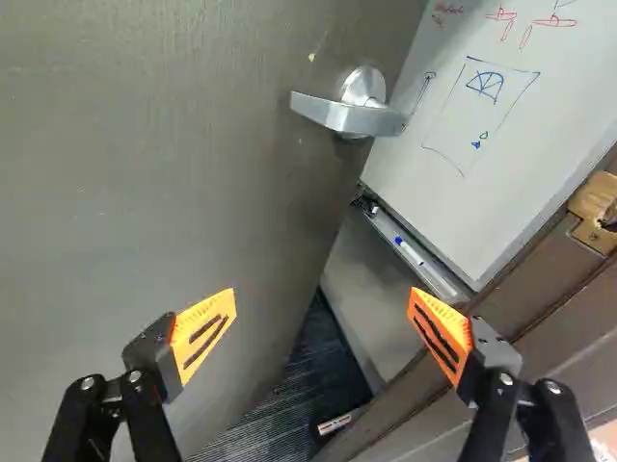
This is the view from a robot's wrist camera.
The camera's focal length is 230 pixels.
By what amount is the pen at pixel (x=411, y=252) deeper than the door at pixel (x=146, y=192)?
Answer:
49.3 cm
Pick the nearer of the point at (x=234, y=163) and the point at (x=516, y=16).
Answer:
the point at (x=234, y=163)
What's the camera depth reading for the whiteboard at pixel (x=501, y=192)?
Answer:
50.0 cm
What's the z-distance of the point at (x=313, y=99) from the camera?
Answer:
22.0 cm
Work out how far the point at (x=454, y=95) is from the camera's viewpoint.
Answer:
57.6 cm
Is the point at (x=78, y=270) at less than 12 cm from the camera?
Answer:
no
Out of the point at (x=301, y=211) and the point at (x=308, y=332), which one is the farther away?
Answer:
the point at (x=308, y=332)
